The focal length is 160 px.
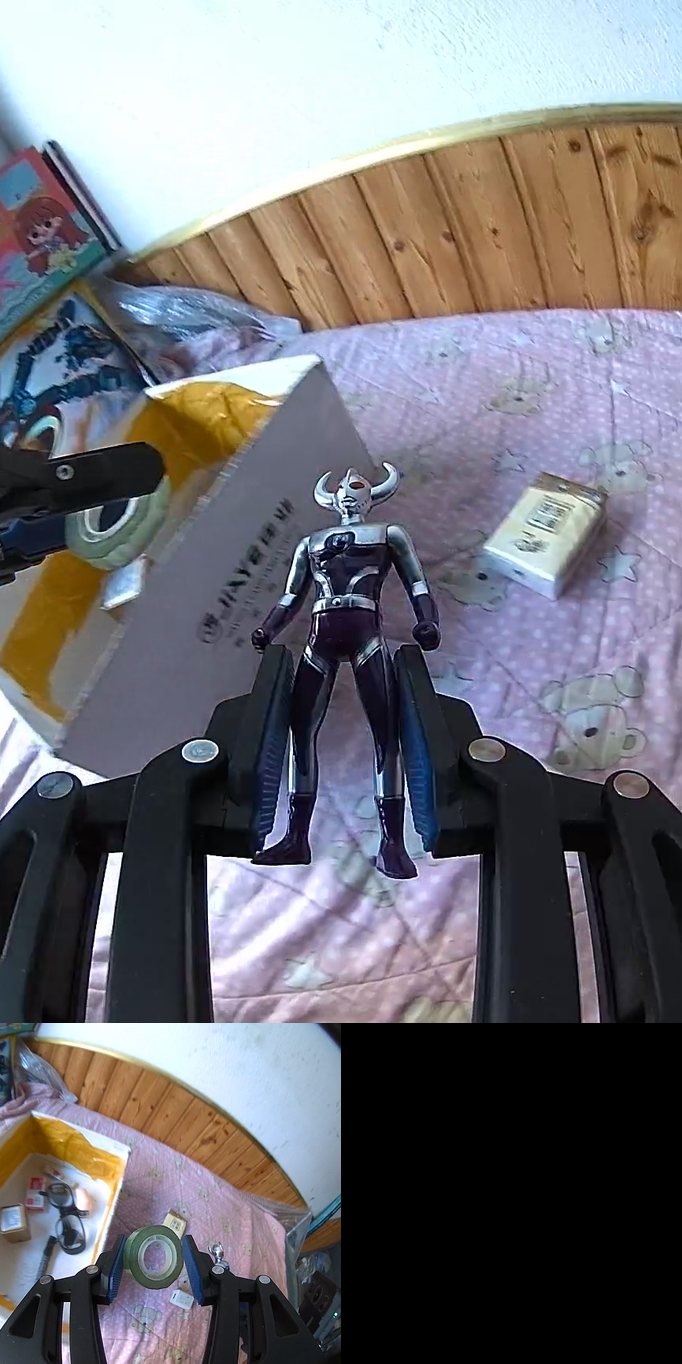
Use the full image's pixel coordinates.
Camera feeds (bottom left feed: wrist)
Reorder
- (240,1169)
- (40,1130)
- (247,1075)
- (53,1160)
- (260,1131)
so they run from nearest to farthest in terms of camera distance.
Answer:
(40,1130), (53,1160), (247,1075), (260,1131), (240,1169)

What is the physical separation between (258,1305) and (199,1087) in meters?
0.541

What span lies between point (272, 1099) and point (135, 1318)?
0.712 m

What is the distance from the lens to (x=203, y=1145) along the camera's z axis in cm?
58.3

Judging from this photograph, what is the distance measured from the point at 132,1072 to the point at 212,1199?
1.638ft

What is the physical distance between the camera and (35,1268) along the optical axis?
0.566ft

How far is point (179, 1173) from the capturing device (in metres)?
0.530

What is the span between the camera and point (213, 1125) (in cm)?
51.6

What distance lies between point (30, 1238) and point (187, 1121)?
547 millimetres

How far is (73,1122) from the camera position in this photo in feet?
1.280

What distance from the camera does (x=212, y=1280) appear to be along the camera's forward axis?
73 millimetres

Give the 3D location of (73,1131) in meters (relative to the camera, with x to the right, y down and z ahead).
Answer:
(-0.174, -0.116, 0.240)

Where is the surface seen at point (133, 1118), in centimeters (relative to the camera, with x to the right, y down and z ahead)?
(-12.5, -26.7, 51.6)

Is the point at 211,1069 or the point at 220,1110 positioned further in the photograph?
the point at 220,1110

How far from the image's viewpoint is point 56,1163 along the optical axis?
29.3 centimetres

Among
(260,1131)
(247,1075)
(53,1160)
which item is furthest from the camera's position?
(260,1131)

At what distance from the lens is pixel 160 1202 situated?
41.2cm

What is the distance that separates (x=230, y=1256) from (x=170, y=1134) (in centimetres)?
45.7

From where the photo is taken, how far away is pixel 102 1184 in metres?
0.341

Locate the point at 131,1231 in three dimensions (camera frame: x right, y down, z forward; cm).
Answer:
(-7.9, 7.9, 32.4)

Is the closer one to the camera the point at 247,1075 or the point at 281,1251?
the point at 247,1075

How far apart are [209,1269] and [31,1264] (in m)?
0.274

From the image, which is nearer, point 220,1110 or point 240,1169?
point 220,1110
